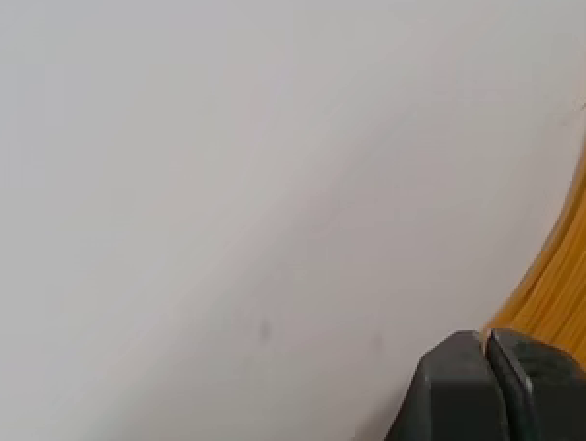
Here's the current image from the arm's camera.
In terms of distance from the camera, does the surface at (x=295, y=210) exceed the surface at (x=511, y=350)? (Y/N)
Y
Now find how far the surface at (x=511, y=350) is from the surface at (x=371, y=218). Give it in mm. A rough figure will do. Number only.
52
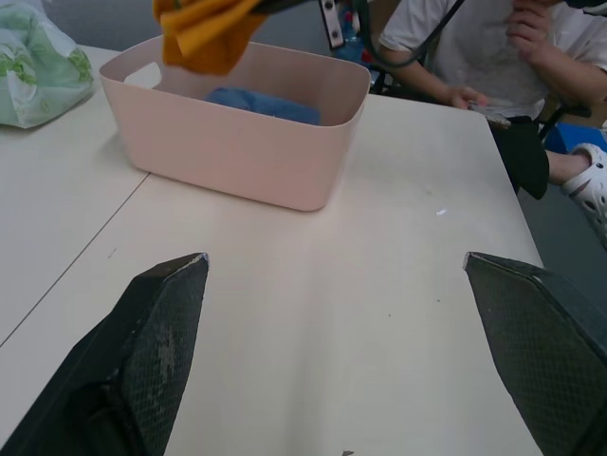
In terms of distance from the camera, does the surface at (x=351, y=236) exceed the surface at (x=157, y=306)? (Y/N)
Y
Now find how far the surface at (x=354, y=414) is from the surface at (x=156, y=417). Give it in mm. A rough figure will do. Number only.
189
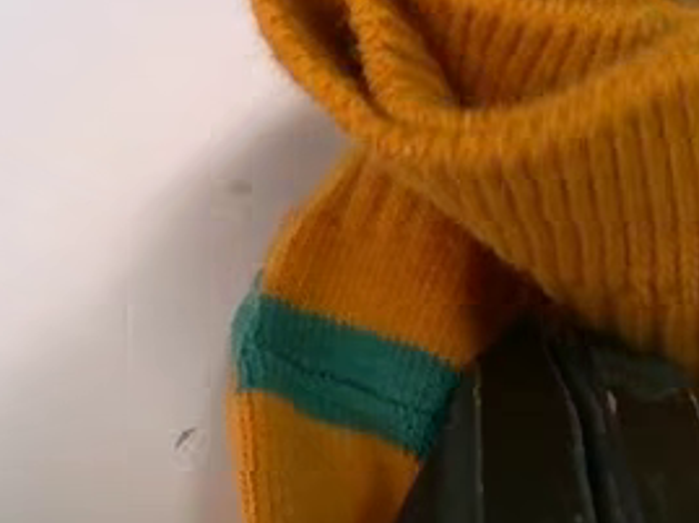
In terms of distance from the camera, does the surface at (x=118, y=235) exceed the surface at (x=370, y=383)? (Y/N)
Y
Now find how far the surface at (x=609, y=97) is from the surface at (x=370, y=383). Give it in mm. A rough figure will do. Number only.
36
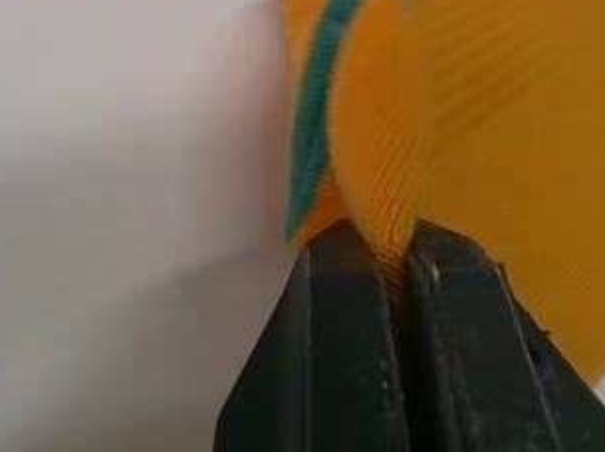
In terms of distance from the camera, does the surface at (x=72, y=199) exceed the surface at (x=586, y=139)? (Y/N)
N
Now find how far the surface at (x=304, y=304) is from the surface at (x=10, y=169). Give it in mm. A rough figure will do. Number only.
57
